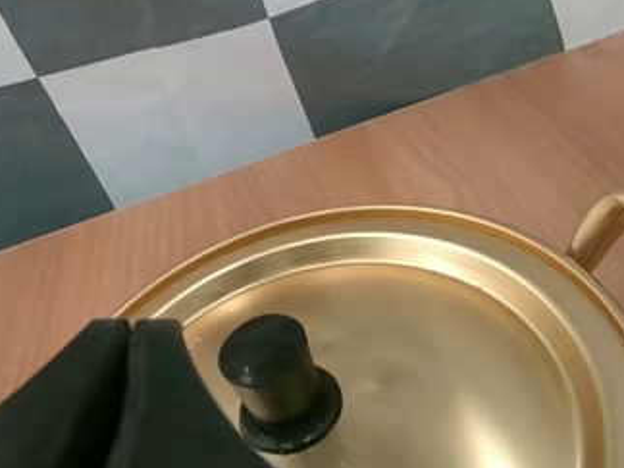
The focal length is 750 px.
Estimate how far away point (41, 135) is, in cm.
51.0
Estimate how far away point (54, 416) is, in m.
0.083
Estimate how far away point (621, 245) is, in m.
0.300
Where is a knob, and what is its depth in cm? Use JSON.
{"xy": [289, 397], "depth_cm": 18.1}
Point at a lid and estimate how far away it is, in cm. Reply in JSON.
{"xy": [492, 430], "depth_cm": 17.8}
